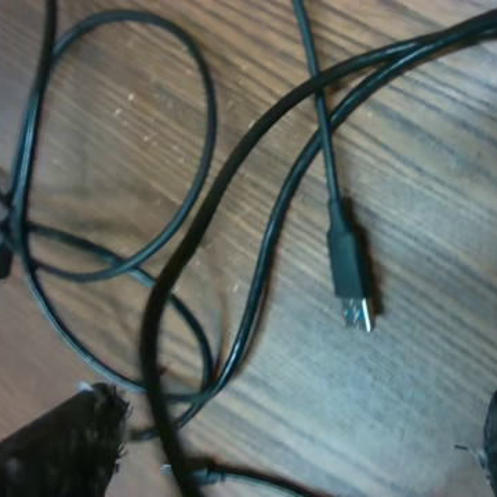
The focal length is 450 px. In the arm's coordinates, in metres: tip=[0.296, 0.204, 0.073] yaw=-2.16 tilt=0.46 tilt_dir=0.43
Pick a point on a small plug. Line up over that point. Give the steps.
Small plug: at (0, 256)
Spot straight below the gripper: (395, 301)
Gap right in the image ≈ -0.225 m
Gap up in the image ≈ -0.002 m
Image right, in the arm's axes = (cos(yaw), sin(yaw)) = (cos(-2.16), sin(-2.16)) = (-0.556, -0.831)
Image up, in the arm's axes = (-sin(yaw), cos(yaw)) = (0.831, -0.556)
Move = gap right × image right + gap up × image up = -0.225 × (-0.556, -0.831) + (-0.002) × (0.831, -0.556) = (0.123, 0.188) m
Goal = tip + move = (0.296, 0.204) + (0.123, 0.188) = (0.419, 0.392) m
Length of the move = √(0.123² + 0.188²) = 0.225 m
Already lined up (within 0.02 m)? 0.225 ≥ 0.02, so no
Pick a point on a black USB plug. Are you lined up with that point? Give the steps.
Black USB plug: at (349, 264)
Spot straight below the gripper: (395, 301)
Gap right in the image ≈ -0.015 m
Gap up in the image ≈ 0.015 m
Image right, in the arm's axes = (cos(yaw), sin(yaw)) = (cos(-2.16), sin(-2.16)) = (-0.556, -0.831)
Image up, in the arm's axes = (-sin(yaw), cos(yaw)) = (0.831, -0.556)
Move = gap right × image right + gap up × image up = -0.015 × (-0.556, -0.831) + 0.015 × (0.831, -0.556) = (0.021, 0.004) m
Goal = tip + move = (0.296, 0.204) + (0.021, 0.004) = (0.317, 0.208) m
Length of the move = √(0.021² + 0.004²) = 0.021 m
Lined up (within 0.02 m)? 0.021 ≥ 0.02, so no
